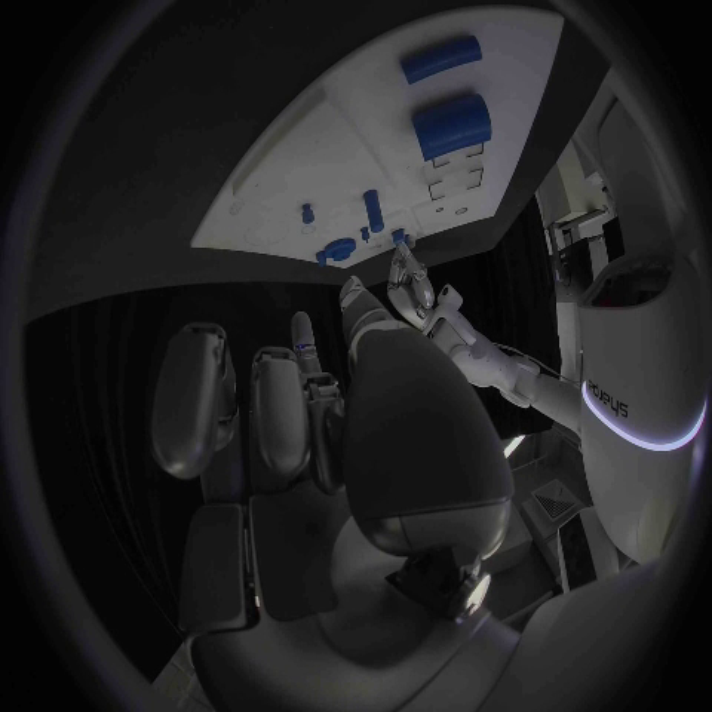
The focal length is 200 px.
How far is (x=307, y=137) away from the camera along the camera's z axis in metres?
0.109

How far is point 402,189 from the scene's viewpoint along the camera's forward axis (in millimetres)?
217

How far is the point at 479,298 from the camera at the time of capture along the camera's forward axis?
1183 millimetres

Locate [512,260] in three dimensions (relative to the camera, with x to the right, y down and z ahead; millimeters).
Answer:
(1136, -532, 1069)

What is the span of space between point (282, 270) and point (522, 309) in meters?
1.506

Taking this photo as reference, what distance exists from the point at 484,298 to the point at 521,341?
1.226 ft

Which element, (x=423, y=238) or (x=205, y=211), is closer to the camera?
(x=205, y=211)

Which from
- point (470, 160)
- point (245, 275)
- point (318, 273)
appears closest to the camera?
point (470, 160)

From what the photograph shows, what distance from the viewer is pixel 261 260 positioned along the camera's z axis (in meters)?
0.327

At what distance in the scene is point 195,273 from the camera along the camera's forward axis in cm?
26.7

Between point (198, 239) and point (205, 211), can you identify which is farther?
point (198, 239)

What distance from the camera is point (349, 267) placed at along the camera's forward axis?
0.532 m

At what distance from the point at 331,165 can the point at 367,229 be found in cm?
17.9

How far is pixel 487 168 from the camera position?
17.4cm

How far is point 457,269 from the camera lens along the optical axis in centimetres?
120.3

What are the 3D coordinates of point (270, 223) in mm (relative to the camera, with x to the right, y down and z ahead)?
(-104, -136, 223)

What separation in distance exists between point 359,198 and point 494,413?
154.5 cm

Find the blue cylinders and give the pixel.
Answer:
(450, 126)
